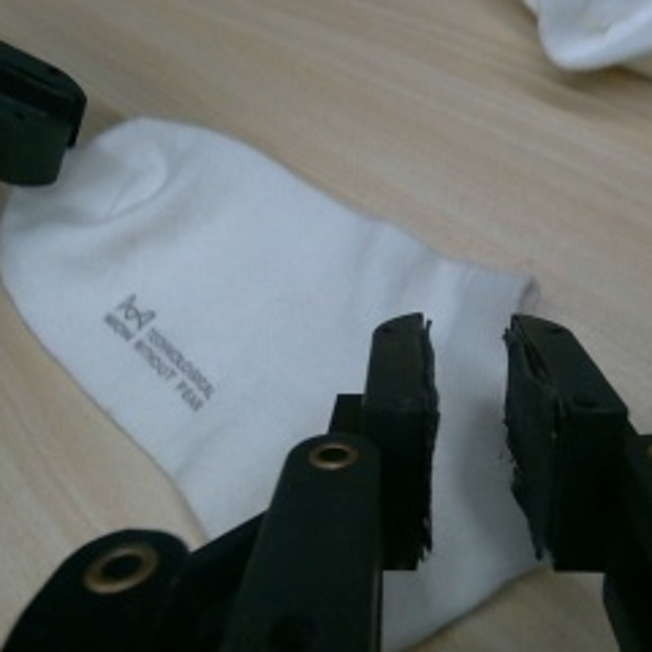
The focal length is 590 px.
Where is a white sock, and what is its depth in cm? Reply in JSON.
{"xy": [205, 286], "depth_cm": 15.8}
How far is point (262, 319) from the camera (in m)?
0.149
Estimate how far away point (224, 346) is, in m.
0.147
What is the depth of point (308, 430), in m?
0.131
